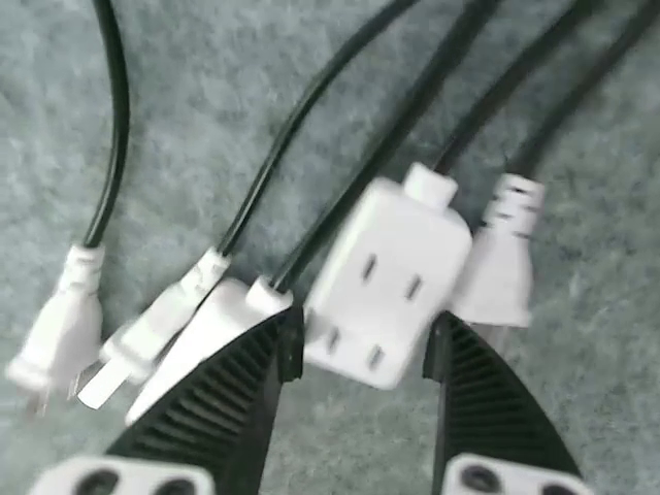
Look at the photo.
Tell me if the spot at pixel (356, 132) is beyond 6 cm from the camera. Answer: yes
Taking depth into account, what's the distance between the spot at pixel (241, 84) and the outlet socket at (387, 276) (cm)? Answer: 6.0 cm
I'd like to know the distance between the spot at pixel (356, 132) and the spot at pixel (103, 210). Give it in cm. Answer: 7.2 cm
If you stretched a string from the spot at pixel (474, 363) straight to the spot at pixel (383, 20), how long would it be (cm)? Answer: 8.3 cm
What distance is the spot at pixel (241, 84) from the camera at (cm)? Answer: 11.7 cm
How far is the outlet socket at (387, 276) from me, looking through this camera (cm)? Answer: 11.4 cm
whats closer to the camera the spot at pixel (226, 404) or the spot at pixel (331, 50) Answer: the spot at pixel (226, 404)
